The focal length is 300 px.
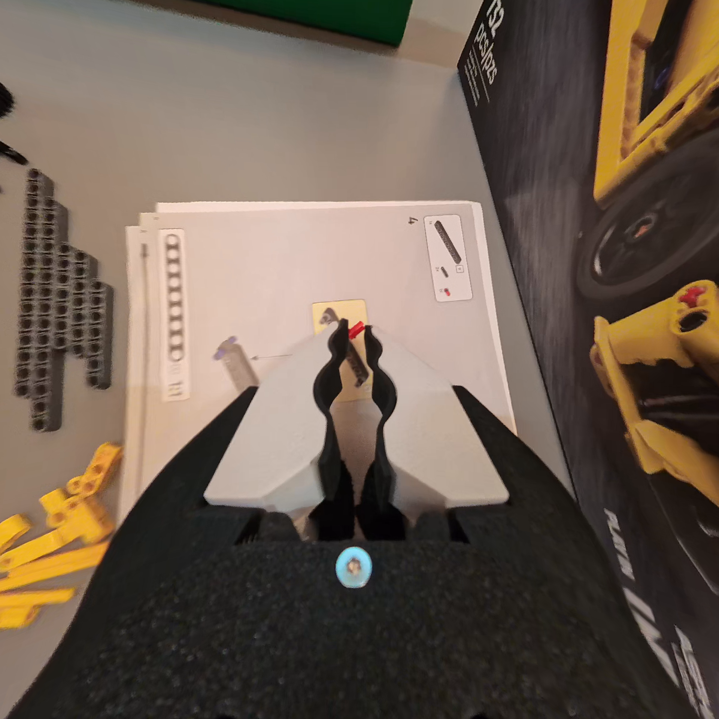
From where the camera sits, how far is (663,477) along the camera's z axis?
0.12 metres

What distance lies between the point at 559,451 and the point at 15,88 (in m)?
0.37

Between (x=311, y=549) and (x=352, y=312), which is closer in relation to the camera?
(x=311, y=549)

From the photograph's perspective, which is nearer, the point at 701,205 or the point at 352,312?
the point at 701,205

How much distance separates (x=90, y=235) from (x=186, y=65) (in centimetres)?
12.2

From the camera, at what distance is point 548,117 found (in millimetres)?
142

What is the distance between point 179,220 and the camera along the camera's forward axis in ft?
0.55

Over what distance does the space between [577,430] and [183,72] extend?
0.31m

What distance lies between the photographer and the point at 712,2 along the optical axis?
8.5 centimetres

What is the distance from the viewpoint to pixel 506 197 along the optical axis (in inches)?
7.00

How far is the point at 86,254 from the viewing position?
0.15m

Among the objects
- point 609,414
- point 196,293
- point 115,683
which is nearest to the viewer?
point 115,683

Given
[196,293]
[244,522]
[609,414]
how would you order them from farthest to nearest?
1. [196,293]
2. [609,414]
3. [244,522]

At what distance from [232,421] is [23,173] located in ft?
0.67

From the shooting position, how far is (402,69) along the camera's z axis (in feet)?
0.66

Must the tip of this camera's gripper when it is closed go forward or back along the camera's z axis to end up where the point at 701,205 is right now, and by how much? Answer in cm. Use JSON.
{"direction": "back", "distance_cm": 5.7}

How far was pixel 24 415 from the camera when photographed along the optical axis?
0.15 metres

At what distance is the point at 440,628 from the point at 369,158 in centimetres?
21.8

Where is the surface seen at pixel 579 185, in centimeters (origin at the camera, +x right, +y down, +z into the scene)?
(9.7, -7.6, 13.3)

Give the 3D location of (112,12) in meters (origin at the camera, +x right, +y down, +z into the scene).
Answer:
(-0.151, -0.212, 0.184)

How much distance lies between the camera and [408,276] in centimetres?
17.7

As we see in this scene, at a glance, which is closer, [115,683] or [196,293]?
[115,683]

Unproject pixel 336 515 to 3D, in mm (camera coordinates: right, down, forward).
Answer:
(-12, 76, 148)

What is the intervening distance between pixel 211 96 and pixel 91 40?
0.08 metres

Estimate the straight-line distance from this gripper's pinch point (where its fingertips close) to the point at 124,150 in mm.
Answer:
170

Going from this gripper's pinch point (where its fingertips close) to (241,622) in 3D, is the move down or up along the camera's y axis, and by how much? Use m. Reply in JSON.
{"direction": "down", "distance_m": 0.053}

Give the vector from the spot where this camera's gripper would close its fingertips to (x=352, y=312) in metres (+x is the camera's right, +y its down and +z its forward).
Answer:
(-0.003, -0.011, 0.018)
